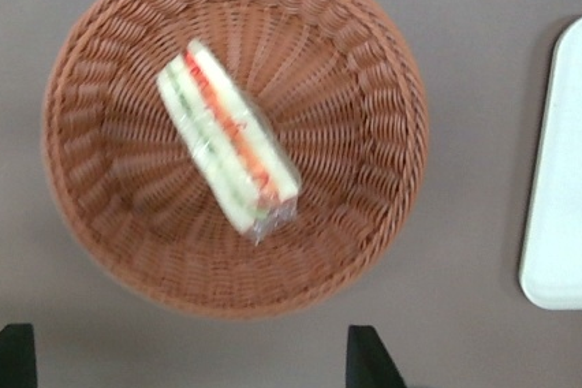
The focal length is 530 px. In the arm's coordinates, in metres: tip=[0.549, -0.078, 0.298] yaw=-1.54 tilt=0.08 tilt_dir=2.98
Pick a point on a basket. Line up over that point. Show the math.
Basket: at (327, 66)
Going straight down, the gripper lands at: (219, 169)
Offset right in the picture ~ 0.085 m
Offset up in the picture ~ 0.061 m
Picture right, in the arm's axes = (cos(yaw), sin(yaw)) = (cos(-1.54), sin(-1.54)) = (0.031, -1.000)
Picture up, in the arm's axes = (-sin(yaw), cos(yaw)) = (1.000, 0.031)
Move = offset right * picture right + offset up * picture up = 0.085 * (0.031, -1.000) + 0.061 * (1.000, 0.031) = (0.064, -0.083) m
New position = tip + move = (0.549, -0.078) + (0.064, -0.083) = (0.613, -0.161) m
Distance to move = sqrt(0.064**2 + (-0.083)**2) = 0.105 m
Lined up already (within 0.02 m)? 0.105 >= 0.02, so no
